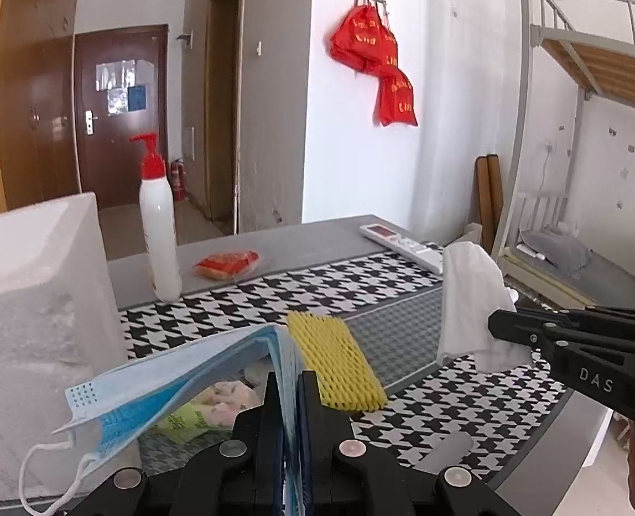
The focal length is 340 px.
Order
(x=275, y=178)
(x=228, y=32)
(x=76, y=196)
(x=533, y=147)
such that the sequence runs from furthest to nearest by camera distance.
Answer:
(x=228, y=32)
(x=533, y=147)
(x=275, y=178)
(x=76, y=196)

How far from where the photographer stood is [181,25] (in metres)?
2.90

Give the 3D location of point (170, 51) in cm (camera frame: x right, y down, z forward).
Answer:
(-152.5, -231.3, 297.7)

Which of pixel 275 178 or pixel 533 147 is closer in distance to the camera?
pixel 275 178

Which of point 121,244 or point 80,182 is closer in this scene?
point 121,244

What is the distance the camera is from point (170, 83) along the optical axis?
3136 mm

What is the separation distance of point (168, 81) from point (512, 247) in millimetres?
3563

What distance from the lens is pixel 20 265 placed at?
0.389 ft

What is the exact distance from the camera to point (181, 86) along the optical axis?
319.4 cm

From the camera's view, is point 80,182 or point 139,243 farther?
point 80,182

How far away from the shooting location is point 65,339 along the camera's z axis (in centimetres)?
11.9

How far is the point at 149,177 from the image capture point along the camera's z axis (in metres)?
0.34

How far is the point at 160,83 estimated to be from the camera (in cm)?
307.8

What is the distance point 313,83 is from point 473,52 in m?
1.25

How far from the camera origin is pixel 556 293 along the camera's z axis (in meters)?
1.19

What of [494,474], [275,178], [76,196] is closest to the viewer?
[494,474]

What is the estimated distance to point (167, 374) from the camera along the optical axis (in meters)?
0.10

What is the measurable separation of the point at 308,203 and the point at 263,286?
3.786ft

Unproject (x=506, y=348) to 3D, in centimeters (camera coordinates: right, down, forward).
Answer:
(12.4, 5.5, 19.2)

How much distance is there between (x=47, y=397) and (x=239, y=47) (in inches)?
87.88

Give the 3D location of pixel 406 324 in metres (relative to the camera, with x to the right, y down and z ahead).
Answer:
(0.104, 0.075, 0.380)

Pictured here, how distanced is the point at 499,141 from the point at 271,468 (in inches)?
106.62

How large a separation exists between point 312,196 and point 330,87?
510 millimetres
